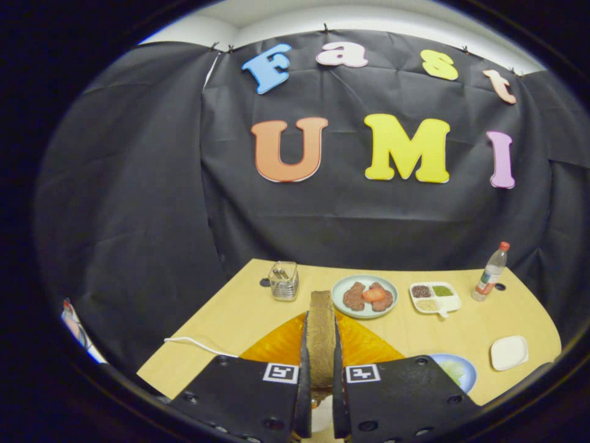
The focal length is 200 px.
Which is farther away in this picture, the bottle at pixel (490, 272) or the wooden table at pixel (471, 332)? -> the bottle
Ranking the surface at (381, 335) and the surface at (235, 127) by distance from the camera, which comes out farther? -> the surface at (235, 127)
How far is the surface at (214, 146) located from the bottle at pixel (490, 272)? I need it in cm. -> 118.4 cm
what is distance between the wooden table at pixel (471, 332) and the surface at (235, 127)
I need it in cm. -> 121.1 cm
